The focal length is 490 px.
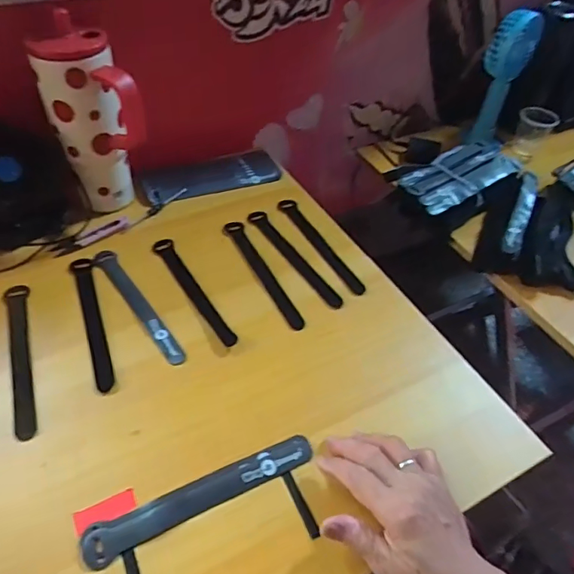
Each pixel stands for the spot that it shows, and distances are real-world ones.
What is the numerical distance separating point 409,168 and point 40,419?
598 millimetres

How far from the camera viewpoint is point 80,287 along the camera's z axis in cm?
57.0

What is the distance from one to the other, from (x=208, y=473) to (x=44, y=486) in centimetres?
13.5

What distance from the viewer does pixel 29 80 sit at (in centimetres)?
56.5

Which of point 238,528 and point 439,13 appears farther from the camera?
point 439,13

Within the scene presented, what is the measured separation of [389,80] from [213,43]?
0.303 m

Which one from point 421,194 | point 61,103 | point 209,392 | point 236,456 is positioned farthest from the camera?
point 421,194

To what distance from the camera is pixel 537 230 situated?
673 millimetres

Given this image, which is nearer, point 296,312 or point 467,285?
point 296,312

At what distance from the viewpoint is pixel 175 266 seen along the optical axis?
23.62 inches

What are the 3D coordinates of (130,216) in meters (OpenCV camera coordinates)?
(-0.210, -0.095, 0.655)

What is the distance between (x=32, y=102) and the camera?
580 mm

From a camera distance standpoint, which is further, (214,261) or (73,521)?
(214,261)

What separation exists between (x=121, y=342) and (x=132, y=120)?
0.249 m

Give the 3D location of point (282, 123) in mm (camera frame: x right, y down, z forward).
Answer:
(-7, -263, 781)

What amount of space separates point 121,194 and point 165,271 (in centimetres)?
15.3

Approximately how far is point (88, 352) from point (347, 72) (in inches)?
22.71

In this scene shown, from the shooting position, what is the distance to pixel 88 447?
43.4 centimetres

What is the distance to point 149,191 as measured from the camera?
0.689 meters

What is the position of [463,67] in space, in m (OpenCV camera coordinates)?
(0.304, -0.378, 0.839)

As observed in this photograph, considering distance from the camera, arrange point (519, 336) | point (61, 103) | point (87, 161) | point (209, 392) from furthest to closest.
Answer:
1. point (519, 336)
2. point (87, 161)
3. point (61, 103)
4. point (209, 392)

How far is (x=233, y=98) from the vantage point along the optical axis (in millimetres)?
731

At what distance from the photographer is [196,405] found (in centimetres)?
47.0
